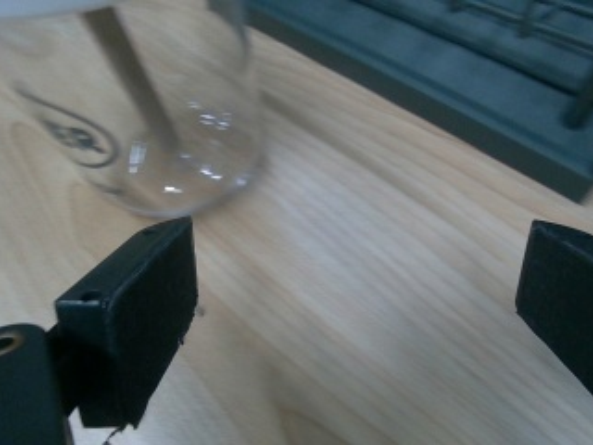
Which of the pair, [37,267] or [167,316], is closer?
[167,316]

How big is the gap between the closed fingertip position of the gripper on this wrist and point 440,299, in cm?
4.3

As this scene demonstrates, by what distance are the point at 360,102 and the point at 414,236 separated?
7.7 cm

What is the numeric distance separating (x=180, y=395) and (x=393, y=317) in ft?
0.228

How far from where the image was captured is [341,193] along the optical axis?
0.160 m

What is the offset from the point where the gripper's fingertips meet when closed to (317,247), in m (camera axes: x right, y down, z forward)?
(-0.007, 0.003, 0.034)

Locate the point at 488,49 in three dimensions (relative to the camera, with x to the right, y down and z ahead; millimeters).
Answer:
(82, -74, 167)

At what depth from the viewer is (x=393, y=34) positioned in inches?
7.38

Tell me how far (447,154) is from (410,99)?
0.104 ft

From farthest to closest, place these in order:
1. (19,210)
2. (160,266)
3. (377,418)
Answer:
(19,210)
(377,418)
(160,266)

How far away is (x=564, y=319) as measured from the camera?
0.249 ft

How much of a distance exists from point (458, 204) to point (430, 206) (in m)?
0.011

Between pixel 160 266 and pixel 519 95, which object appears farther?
pixel 519 95

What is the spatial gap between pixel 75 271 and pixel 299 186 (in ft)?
0.291

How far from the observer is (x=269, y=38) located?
227mm

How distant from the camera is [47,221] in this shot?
16.4 cm

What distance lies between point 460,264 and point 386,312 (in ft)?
0.107

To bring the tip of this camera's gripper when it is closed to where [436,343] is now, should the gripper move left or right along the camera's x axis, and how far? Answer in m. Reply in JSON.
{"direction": "right", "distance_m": 0.029}

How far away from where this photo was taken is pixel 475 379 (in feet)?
0.381

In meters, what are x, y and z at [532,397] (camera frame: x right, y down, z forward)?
(0.068, 0.050, 0.112)

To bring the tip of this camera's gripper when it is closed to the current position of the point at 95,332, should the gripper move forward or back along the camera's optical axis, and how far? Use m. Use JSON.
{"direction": "back", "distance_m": 0.049}

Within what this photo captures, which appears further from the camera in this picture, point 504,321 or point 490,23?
point 490,23

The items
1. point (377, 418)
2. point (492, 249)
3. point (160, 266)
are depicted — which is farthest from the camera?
point (492, 249)

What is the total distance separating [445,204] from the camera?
0.500ft

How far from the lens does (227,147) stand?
0.151 metres

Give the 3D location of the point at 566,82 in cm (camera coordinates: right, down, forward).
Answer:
(10.5, -5.5, 15.1)

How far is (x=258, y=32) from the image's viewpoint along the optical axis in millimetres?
231
